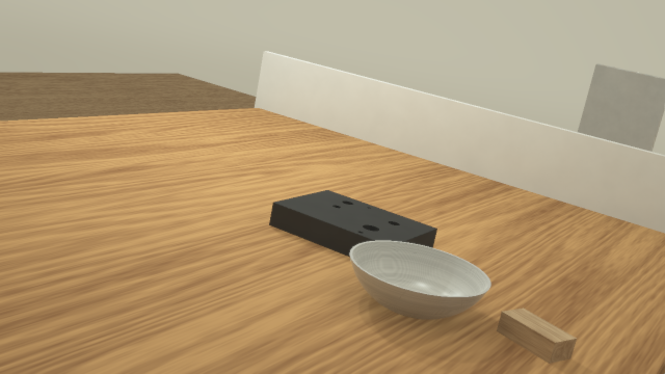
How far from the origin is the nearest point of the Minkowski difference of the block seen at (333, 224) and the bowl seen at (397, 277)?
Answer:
approximately 0.9 inches
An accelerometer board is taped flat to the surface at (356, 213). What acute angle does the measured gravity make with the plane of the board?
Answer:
approximately 90 degrees
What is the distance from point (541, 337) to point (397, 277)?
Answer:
approximately 7.5 inches
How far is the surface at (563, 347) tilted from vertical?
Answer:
approximately 0 degrees
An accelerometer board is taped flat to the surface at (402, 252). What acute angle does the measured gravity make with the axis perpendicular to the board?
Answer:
approximately 63 degrees
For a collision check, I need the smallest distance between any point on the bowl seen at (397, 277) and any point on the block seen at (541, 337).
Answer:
approximately 1.0 inches
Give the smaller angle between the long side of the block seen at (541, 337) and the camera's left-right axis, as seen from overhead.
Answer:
approximately 54 degrees
